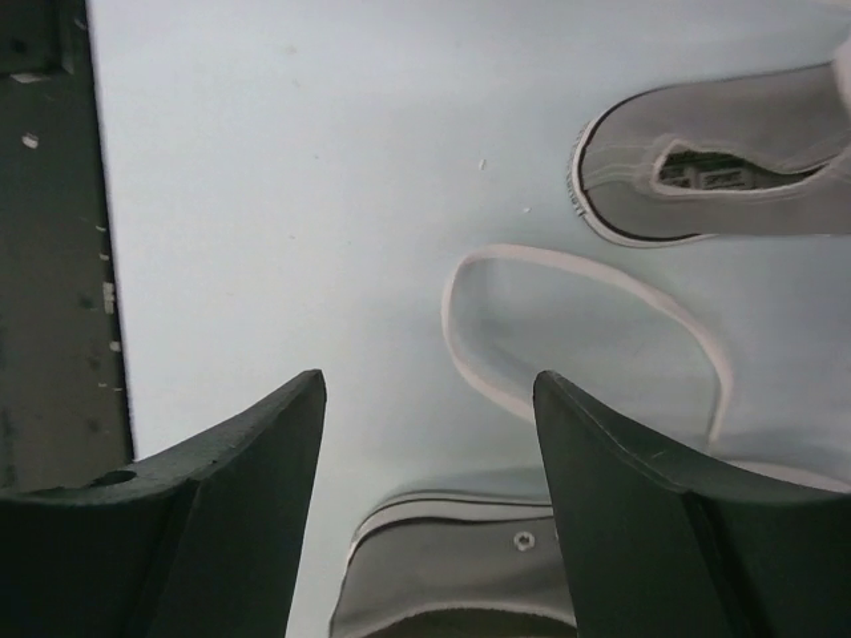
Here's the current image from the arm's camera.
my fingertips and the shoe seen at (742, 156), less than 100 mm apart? no
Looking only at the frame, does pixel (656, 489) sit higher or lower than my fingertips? lower
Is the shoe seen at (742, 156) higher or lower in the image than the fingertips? higher
